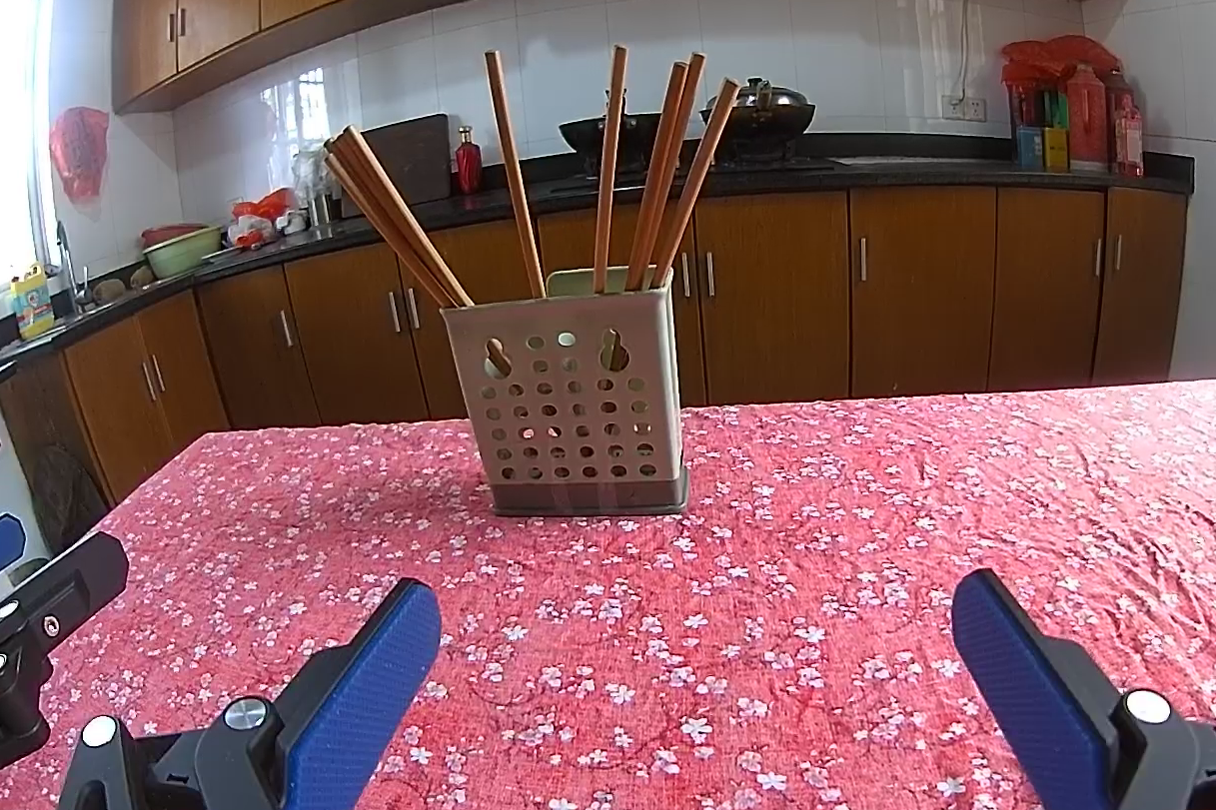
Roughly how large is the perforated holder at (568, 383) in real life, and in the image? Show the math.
Physical size ~ 15.2 cm
Edges: (553, 273), (576, 514)
Apparent size = sqrt((576 - 553)**2 + (514 - 273)**2) = 242 px
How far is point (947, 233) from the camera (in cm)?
141.8
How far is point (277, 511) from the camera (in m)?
0.391
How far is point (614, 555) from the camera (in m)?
0.340
